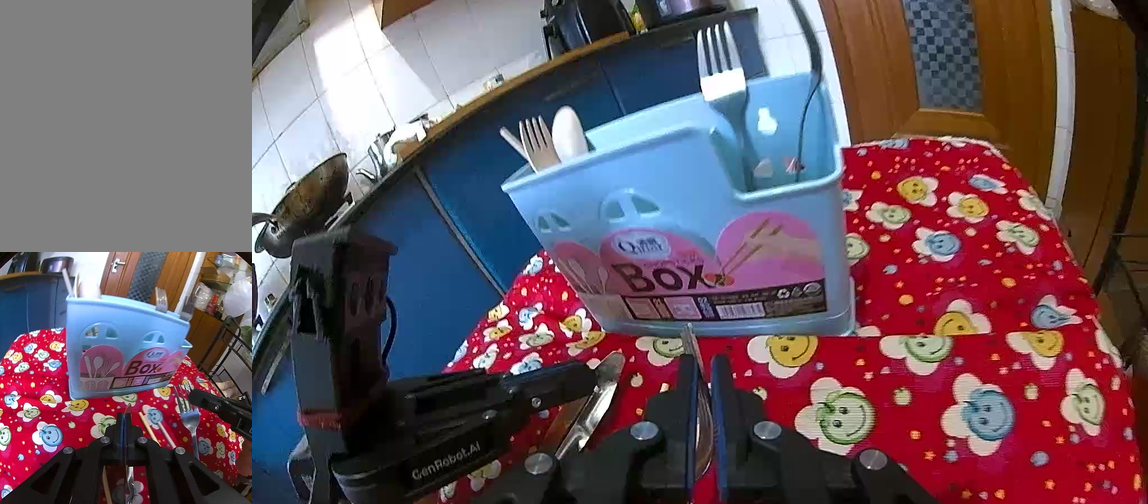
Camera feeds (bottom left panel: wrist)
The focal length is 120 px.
Query: Say which is nearer to the lens: the box at [120, 345] or the cloth at [31, 388]. Reply in plain English.
Result: When the box at [120, 345] and the cloth at [31, 388] are compared by distance to the camera, the closer is the box.
Query: Are the camera and the surface at [180, 374] separated by more than 70 centimetres?
Result: no
Query: Need the closer of the surface at [60, 415] and the surface at [164, 430] to the camera. Reply in plain English.
Result: Between the surface at [60, 415] and the surface at [164, 430], the one more in the foreground is the surface at [60, 415].
Query: If I drew a straight line from the box at [120, 345] to the cloth at [31, 388], how long would it be? Reply in plain English.
Result: The vector from the box at [120, 345] to the cloth at [31, 388] has a length of 16.5 centimetres.
